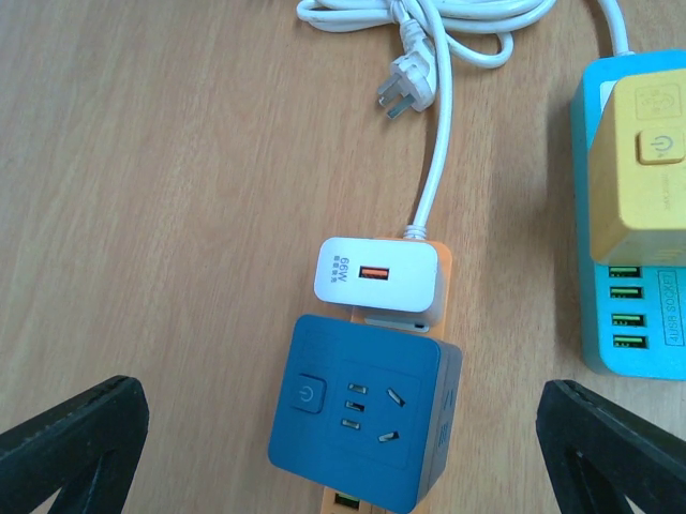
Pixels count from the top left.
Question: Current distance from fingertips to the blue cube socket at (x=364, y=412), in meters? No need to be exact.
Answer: 0.06 meters.

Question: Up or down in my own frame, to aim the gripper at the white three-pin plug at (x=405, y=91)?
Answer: Up.

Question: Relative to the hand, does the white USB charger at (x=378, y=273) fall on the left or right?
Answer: Right.

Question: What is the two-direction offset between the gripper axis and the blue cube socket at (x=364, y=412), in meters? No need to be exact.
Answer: Right: 0.01 meters and down: 0.04 meters.

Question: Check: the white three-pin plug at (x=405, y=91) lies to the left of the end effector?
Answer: No.

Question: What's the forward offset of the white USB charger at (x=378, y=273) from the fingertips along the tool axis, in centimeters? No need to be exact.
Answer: 8 centimeters.

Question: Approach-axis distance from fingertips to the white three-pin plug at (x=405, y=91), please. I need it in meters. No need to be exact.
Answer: 0.21 meters.

